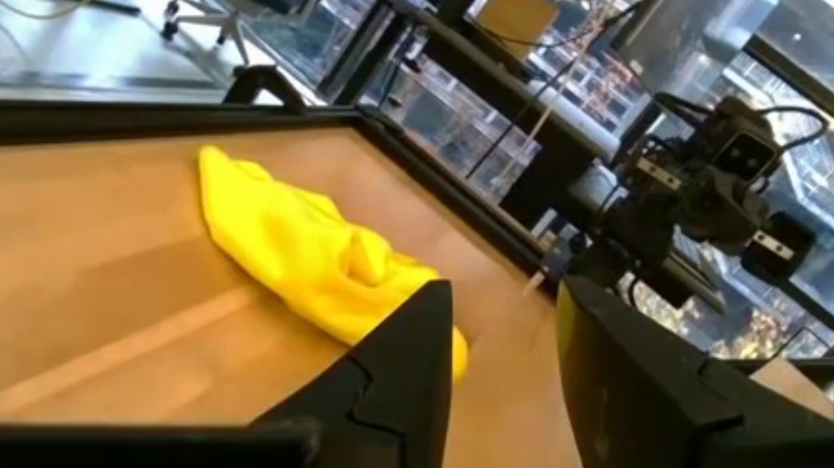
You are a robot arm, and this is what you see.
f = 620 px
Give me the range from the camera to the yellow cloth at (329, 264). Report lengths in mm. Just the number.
392
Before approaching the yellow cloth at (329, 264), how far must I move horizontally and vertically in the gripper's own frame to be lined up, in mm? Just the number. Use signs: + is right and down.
(-83, 115)
